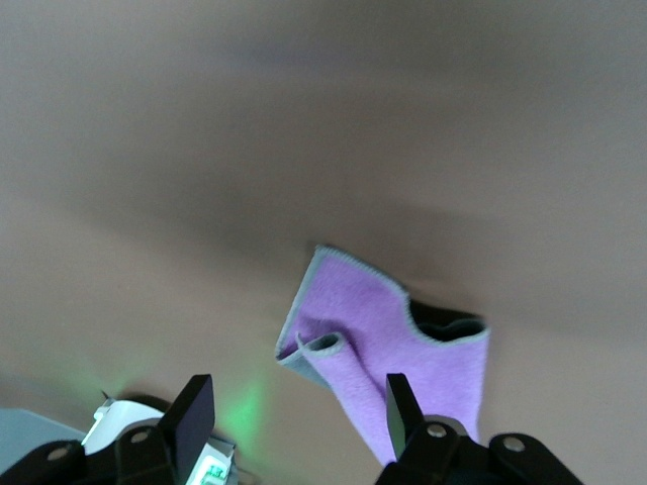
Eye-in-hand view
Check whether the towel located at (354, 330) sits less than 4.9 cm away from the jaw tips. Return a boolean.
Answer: false
